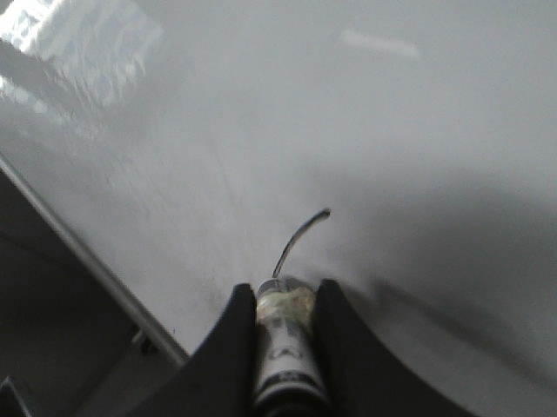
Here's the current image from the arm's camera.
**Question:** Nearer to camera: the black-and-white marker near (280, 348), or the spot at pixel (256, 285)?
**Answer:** The black-and-white marker near (280, 348)

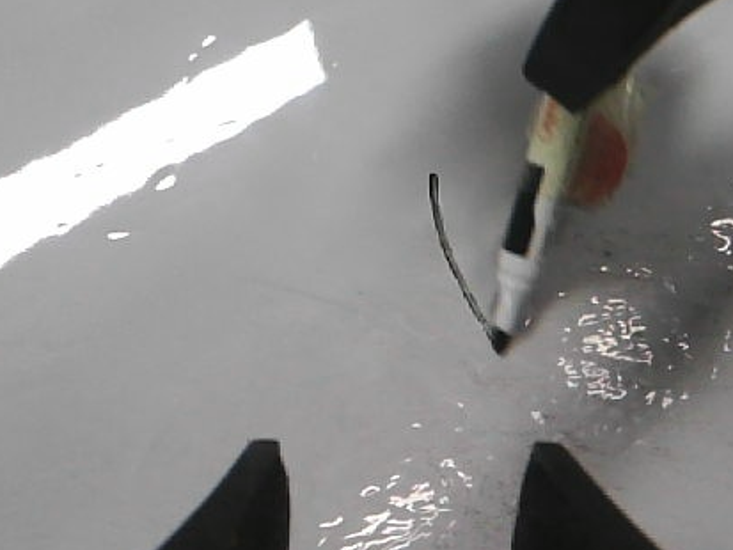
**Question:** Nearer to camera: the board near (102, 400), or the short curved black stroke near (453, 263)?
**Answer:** The board

